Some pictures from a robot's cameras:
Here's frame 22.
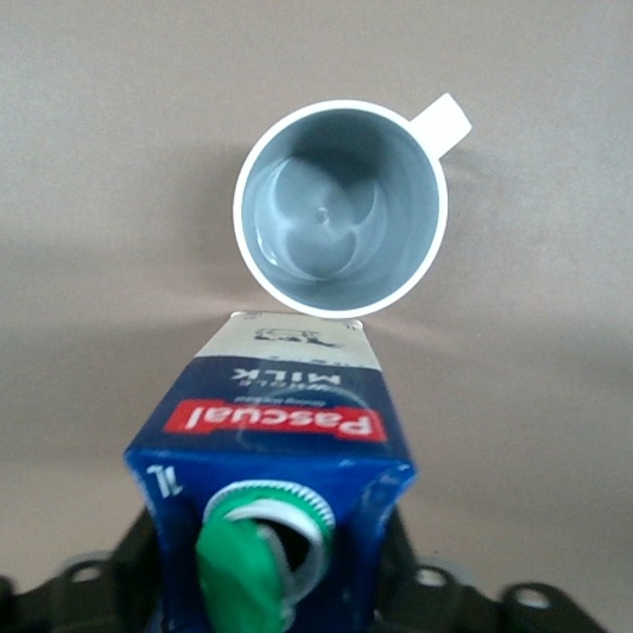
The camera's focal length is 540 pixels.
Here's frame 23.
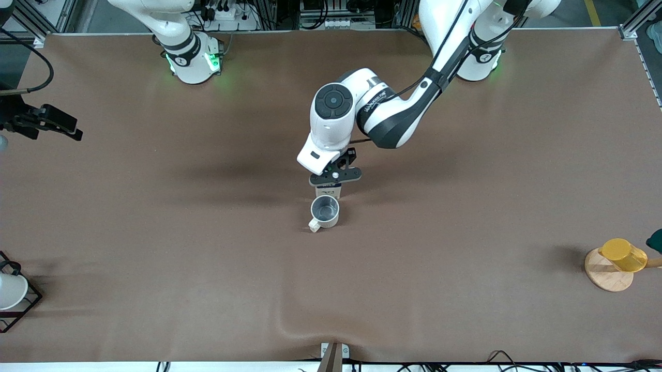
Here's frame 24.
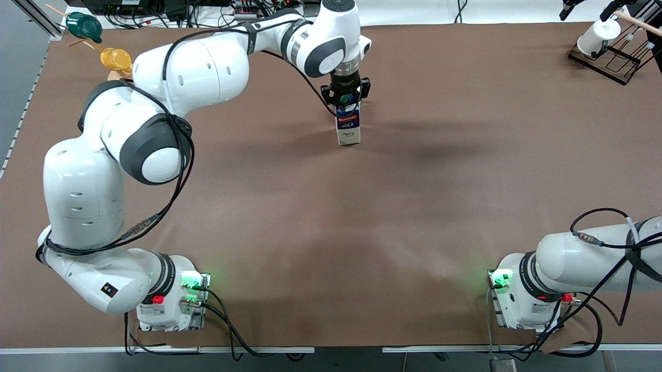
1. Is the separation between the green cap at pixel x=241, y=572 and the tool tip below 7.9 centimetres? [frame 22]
Yes
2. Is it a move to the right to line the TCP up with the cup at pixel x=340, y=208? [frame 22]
Yes
